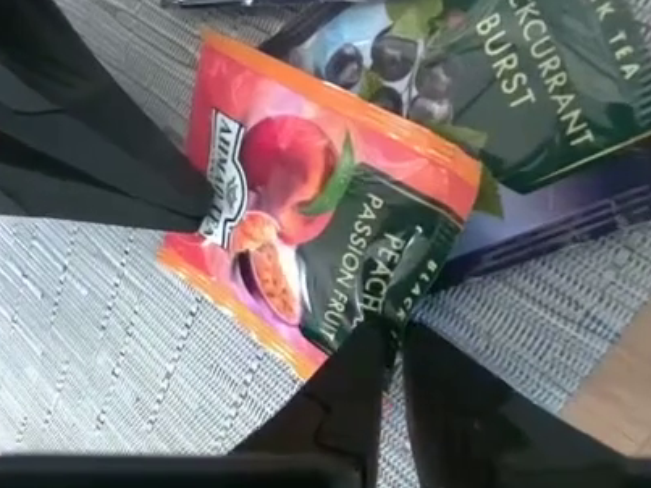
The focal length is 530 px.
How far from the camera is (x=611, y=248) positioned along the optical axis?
0.284ft

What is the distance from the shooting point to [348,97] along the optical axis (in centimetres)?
10.4

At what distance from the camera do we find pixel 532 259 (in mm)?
92

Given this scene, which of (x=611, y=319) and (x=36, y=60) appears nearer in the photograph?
(x=611, y=319)

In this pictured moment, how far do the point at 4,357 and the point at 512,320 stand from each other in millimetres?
188

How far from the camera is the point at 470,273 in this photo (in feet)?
0.32

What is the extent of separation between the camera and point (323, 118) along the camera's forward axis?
10.7cm

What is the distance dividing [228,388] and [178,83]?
7.9 cm

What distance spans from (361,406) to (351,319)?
0.147 ft

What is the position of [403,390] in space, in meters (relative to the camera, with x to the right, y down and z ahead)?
(0.014, 0.026, 0.094)

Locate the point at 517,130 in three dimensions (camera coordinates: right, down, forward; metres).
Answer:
(0.033, -0.019, 0.089)

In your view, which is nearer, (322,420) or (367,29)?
(322,420)

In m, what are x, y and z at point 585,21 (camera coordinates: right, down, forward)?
(0.041, -0.035, 0.082)

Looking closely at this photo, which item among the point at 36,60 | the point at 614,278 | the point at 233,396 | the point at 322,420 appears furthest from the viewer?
the point at 233,396

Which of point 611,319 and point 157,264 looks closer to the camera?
point 611,319

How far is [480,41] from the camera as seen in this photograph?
0.297 ft

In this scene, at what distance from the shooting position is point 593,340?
0.09m

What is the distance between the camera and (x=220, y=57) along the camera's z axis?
0.12 m

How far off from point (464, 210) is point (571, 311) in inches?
1.01

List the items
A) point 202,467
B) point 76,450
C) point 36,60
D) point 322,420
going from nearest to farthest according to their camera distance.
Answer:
1. point 202,467
2. point 322,420
3. point 36,60
4. point 76,450

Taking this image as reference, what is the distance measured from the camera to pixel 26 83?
0.347 ft

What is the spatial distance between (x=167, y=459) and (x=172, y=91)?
11.9 cm

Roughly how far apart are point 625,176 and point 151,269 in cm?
11.9
